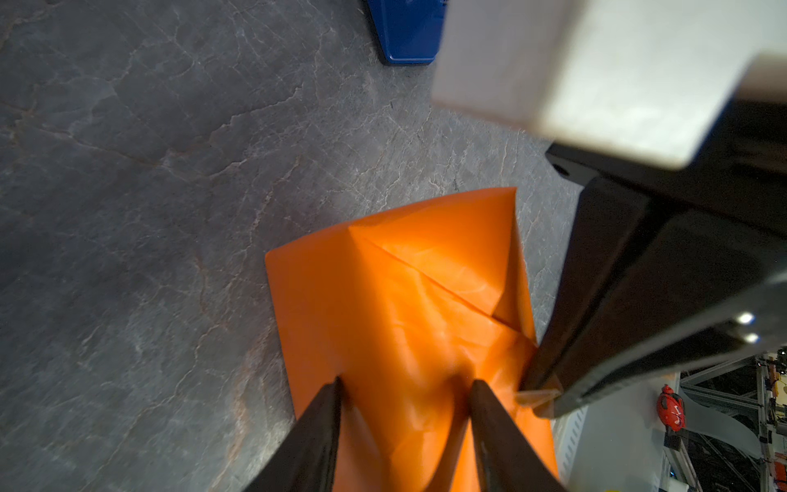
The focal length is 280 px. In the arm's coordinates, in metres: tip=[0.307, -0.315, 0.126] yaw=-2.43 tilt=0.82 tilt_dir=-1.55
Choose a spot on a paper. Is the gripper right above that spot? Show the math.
Paper: at (396, 298)
Going straight down, the gripper lands at: (396, 402)
Gap right in the image ≈ -0.011 m
Gap up in the image ≈ 0.033 m
Image right, in the arm's axes = (cos(yaw), sin(yaw)) = (cos(-2.43), sin(-2.43)) = (-0.757, -0.653)
Image up, in the arm's axes = (-sin(yaw), cos(yaw)) = (0.653, -0.757)
Move = gap right * image right + gap up * image up = -0.011 * (-0.757, -0.653) + 0.033 * (0.653, -0.757) = (0.030, -0.018) m
Target = tip + move = (0.307, -0.315) + (0.030, -0.018) = (0.337, -0.333) m
Length of the move = sqrt(0.030^2 + (-0.018)^2) = 0.035 m
Lined up (within 0.02 m)? 0.035 >= 0.02, so no
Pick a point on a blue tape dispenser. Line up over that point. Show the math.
Blue tape dispenser: at (405, 30)
Going straight down, the gripper lands at: (396, 402)
Gap right in the image ≈ 0.061 m
Gap up in the image ≈ 0.224 m
Image right, in the arm's axes = (cos(yaw), sin(yaw)) = (cos(-2.43), sin(-2.43)) = (-0.757, -0.653)
Image up, in the arm's axes = (-sin(yaw), cos(yaw)) = (0.653, -0.757)
Move = gap right * image right + gap up * image up = 0.061 * (-0.757, -0.653) + 0.224 * (0.653, -0.757) = (0.100, -0.209) m
Target = tip + move = (0.307, -0.315) + (0.100, -0.209) = (0.407, -0.524) m
Length of the move = sqrt(0.100^2 + (-0.209)^2) = 0.232 m
Lined up before the move (within 0.02 m)? 0.232 >= 0.02, so no
